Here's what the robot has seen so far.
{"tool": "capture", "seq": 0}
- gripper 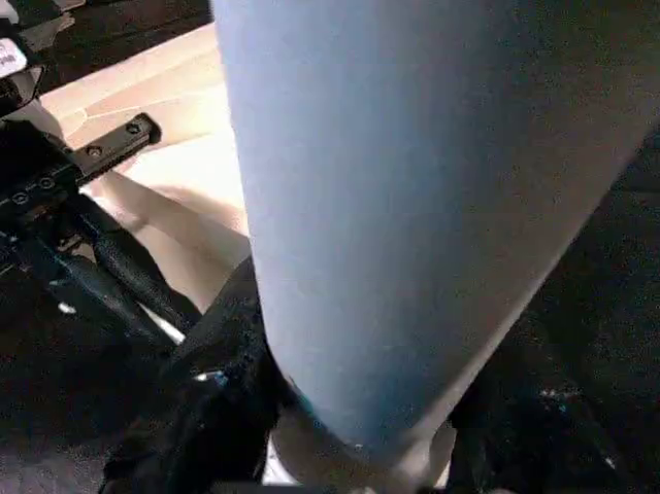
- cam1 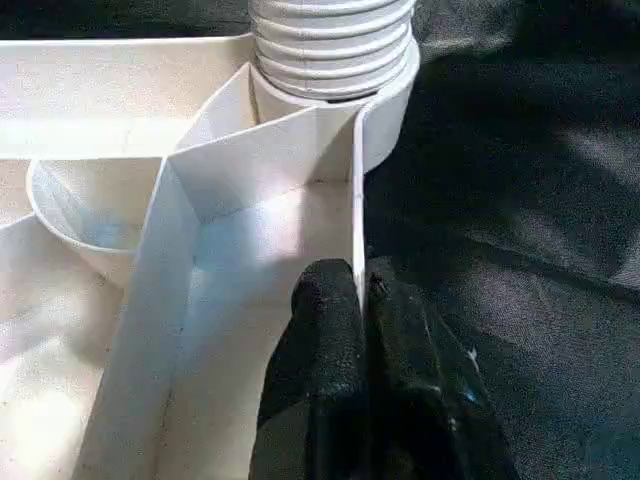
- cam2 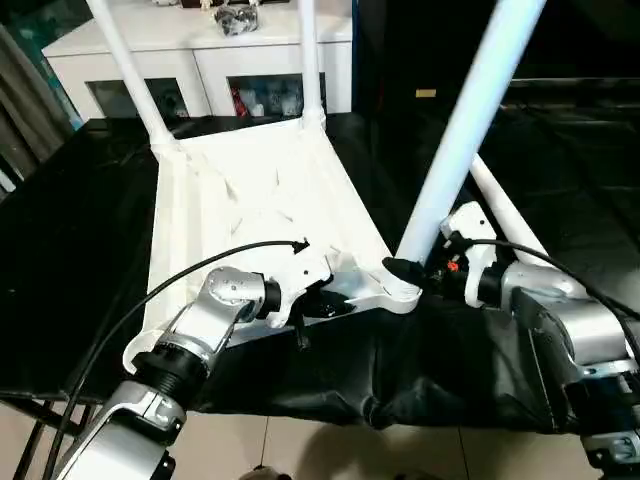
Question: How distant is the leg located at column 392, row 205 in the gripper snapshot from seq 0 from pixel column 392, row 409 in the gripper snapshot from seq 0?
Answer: 42 millimetres

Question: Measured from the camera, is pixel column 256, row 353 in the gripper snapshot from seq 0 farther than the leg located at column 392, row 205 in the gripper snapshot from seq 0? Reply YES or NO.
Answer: YES

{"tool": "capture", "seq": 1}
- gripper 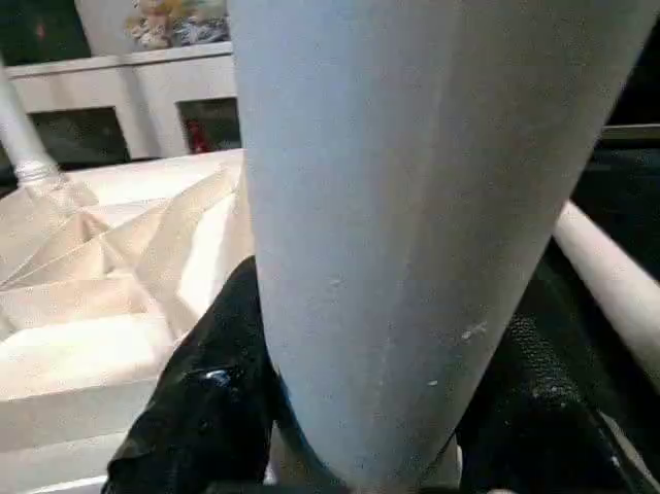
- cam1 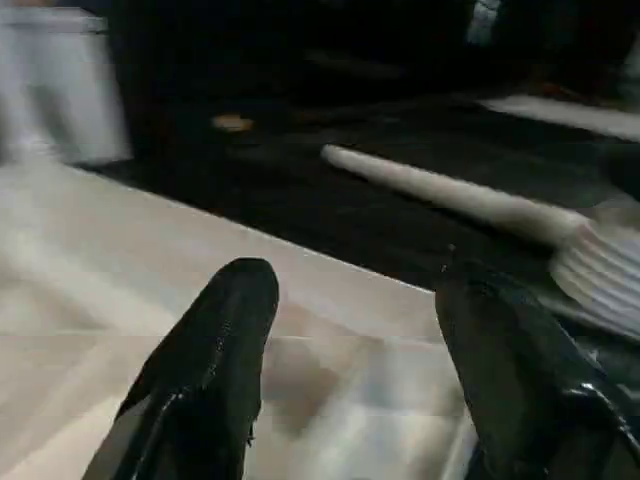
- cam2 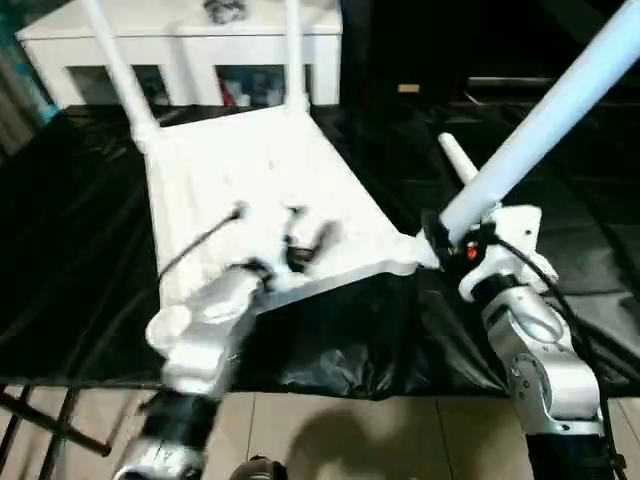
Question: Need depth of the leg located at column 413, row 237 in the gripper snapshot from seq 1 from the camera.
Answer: 48 millimetres

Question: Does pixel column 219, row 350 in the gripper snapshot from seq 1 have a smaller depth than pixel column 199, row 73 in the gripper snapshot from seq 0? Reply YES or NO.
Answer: YES

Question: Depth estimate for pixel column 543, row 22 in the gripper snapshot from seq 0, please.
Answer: 34 millimetres

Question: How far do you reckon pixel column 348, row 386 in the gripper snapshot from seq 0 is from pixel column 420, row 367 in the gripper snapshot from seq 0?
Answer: 13 millimetres

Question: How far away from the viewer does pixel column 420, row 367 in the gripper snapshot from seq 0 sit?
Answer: 64 millimetres

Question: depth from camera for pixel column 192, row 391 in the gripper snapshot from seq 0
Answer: 65 millimetres

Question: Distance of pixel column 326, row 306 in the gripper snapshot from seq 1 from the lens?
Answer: 57 millimetres

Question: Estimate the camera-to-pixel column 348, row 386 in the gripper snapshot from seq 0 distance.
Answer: 69 millimetres

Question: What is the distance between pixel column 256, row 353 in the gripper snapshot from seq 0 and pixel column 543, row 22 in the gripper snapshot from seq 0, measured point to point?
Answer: 63 millimetres

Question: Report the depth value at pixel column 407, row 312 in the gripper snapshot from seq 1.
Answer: 54 millimetres

